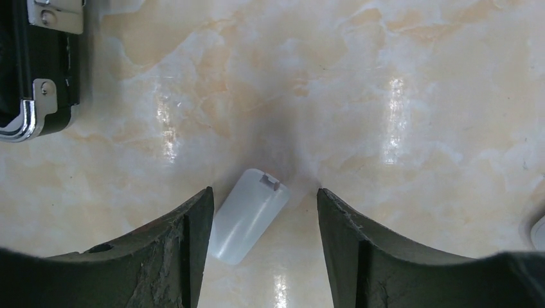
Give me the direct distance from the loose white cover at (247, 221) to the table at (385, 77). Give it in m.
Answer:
Close to 0.102m.
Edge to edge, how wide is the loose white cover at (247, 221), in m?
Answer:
My estimate is 0.028m.
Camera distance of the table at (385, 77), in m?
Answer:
0.134m from the camera.
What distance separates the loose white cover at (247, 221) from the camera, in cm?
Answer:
The camera is 15.1cm from the loose white cover at (247, 221).
